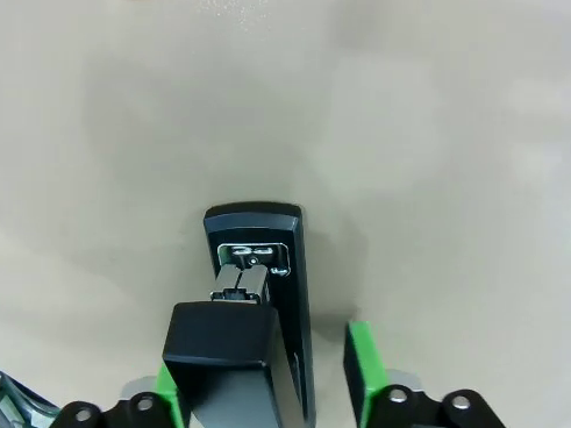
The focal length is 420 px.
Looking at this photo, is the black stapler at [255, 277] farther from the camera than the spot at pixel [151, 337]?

No.

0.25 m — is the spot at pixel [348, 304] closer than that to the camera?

Yes.

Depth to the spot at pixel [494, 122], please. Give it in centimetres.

Around 11.7 cm.

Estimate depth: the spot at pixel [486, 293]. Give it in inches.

Around 5.8 in.

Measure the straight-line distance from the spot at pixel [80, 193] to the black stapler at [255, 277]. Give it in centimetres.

Around 7.6 cm.

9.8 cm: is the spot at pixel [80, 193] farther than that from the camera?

Yes.

